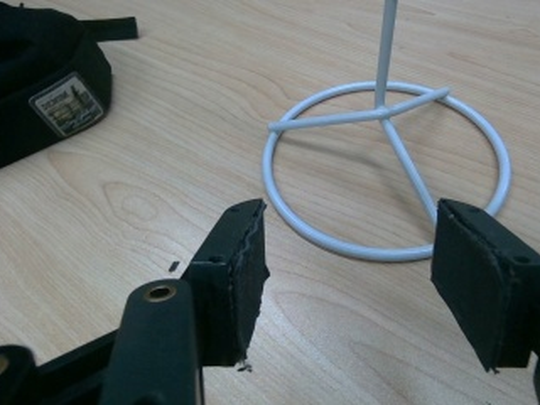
The physical width of the sewn label comes out to 32 millimeters.
The estimated depth of the sewn label from the camera is 223 millimeters.
The direct distance between the sewn label located at (66, 105) and the bag located at (36, 80) works out to 19 millimeters.
